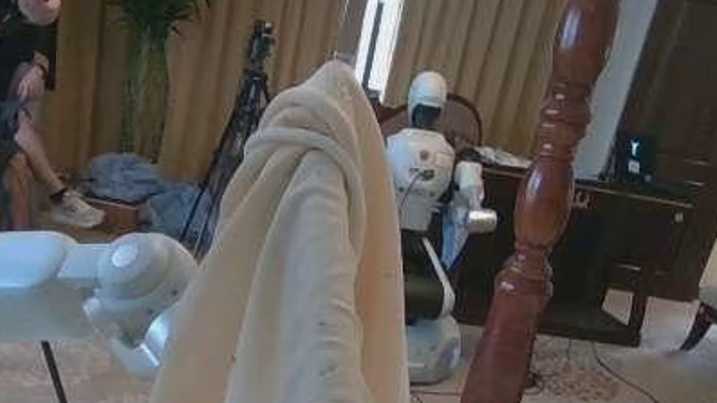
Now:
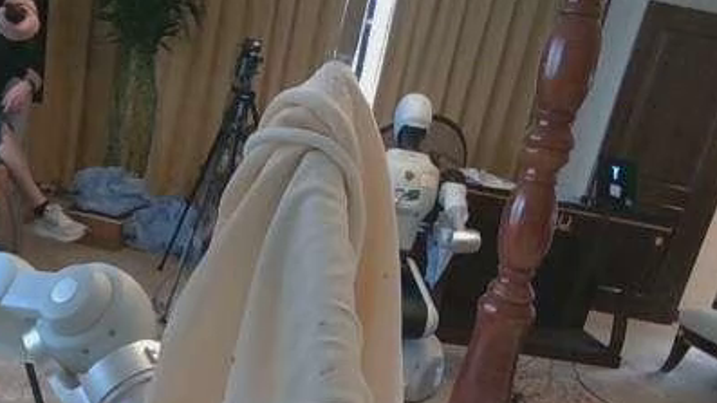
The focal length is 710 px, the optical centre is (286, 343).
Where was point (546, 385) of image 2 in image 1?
[564, 365]
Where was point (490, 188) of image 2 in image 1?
[506, 167]
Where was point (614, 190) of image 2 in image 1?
[633, 166]
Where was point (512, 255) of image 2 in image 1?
[528, 232]
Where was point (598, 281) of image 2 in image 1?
[616, 258]
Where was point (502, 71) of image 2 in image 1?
[518, 47]
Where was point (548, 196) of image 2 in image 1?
[564, 171]
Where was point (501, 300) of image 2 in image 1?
[518, 277]
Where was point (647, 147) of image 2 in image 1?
[666, 121]
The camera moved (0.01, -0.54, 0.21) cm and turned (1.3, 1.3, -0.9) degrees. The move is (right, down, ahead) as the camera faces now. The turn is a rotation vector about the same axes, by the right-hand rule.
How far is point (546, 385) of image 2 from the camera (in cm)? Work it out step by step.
Match in image 1: (564, 365)
Lens distortion: small
Corrected for the turn = (564, 365) rotated by (-1.3, -1.3, 0.9) degrees = (545, 385)
Shift in x = 545 - 546 = -1 px, too small to triangulate
Estimated depth ≈ 340.8 cm
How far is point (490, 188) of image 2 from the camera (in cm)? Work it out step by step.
Match in image 1: (506, 167)
Lens distortion: small
Corrected for the turn = (506, 167) rotated by (-1.3, -1.3, 0.9) degrees = (490, 188)
Shift in x = 490 - 490 = 0 px, too small to triangulate
Estimated depth ≈ 332.6 cm
